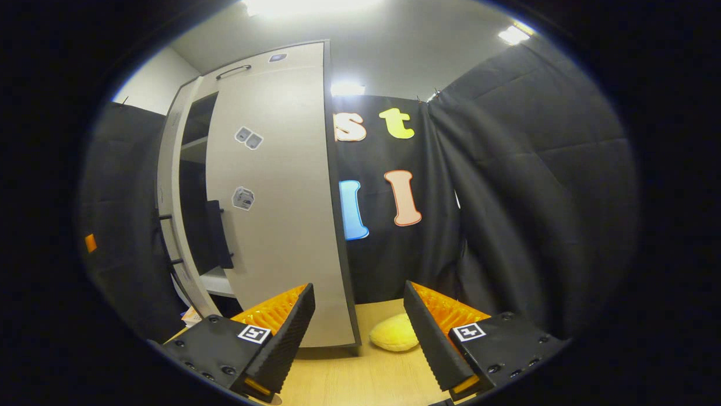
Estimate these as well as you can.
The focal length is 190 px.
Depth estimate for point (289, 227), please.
around 300 mm
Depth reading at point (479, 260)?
around 757 mm
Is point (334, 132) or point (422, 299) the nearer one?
point (422, 299)
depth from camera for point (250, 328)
around 60 mm
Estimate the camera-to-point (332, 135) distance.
around 316 mm
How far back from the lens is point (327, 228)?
around 323 mm
